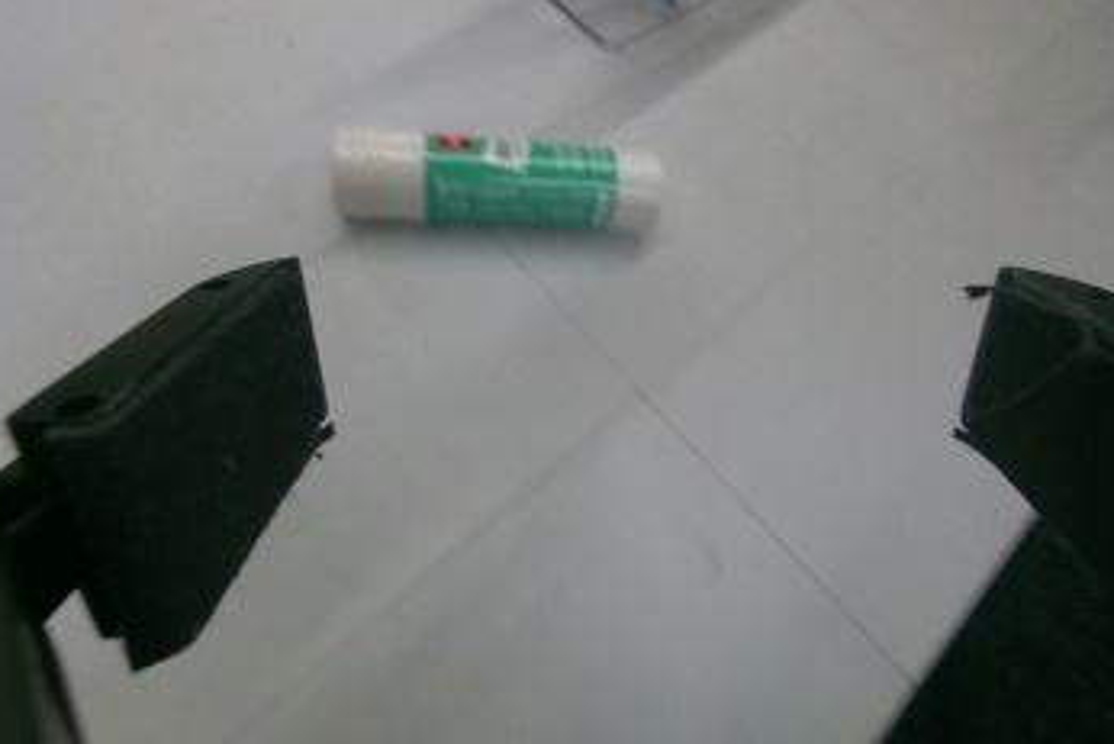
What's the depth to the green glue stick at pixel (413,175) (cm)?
19.9 cm.
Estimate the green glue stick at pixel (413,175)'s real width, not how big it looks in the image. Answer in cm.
2.4 cm.
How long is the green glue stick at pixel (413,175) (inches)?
3.7 in.
